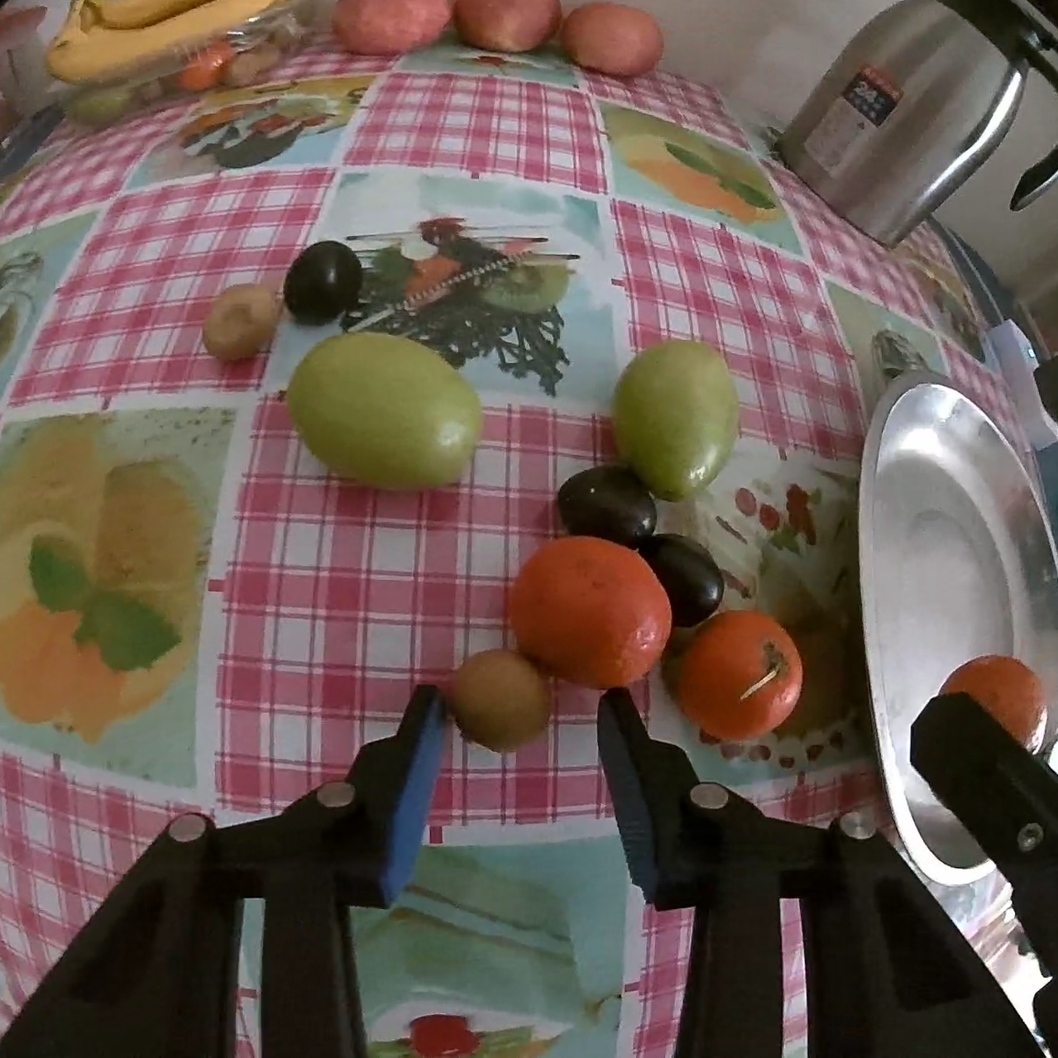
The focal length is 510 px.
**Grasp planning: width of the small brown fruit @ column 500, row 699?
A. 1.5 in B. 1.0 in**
B.

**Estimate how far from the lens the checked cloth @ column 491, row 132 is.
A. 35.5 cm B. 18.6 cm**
B.

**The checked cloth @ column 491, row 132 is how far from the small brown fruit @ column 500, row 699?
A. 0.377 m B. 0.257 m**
B.

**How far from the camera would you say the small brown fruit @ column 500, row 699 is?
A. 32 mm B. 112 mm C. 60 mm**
B.

